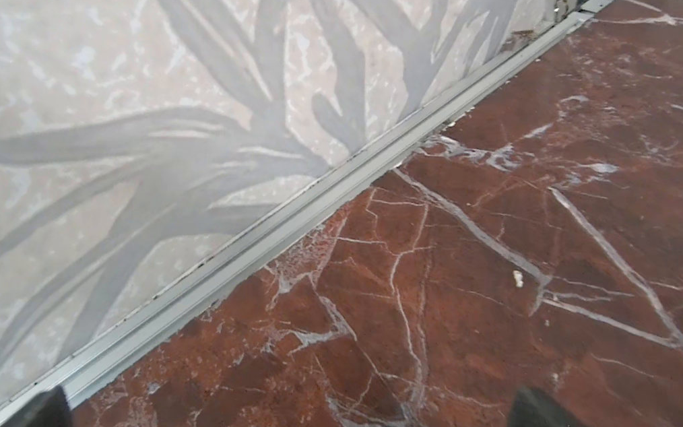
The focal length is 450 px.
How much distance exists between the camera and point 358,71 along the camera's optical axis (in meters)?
0.345

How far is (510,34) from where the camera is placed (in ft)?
1.478

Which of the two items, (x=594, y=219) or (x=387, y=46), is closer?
(x=594, y=219)

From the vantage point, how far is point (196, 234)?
0.318m

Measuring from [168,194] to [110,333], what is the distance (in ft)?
0.328

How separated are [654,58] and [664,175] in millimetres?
113

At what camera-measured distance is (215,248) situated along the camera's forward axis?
0.337 metres

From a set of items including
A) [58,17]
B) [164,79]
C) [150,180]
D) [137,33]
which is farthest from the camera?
[150,180]

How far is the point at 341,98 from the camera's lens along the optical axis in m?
0.348

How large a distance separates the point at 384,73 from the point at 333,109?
0.054 meters

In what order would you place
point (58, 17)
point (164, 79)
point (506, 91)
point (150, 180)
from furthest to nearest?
point (506, 91) > point (150, 180) > point (164, 79) > point (58, 17)

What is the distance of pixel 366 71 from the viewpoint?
35.0 centimetres

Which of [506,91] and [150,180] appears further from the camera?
[506,91]

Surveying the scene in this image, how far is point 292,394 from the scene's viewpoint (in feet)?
0.703

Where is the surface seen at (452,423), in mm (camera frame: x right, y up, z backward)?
(43, -78, -201)

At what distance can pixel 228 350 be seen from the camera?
23.1 cm

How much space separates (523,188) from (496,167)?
0.071 feet

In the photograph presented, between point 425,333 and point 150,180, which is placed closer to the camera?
point 425,333

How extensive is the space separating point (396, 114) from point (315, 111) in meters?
0.093

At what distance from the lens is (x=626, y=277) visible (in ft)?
0.764

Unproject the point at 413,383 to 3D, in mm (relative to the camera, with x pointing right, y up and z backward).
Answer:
(30, -68, -213)

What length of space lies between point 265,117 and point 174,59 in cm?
7.9

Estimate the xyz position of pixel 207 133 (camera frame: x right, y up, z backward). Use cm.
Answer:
(-8.8, 4.9, -28.5)
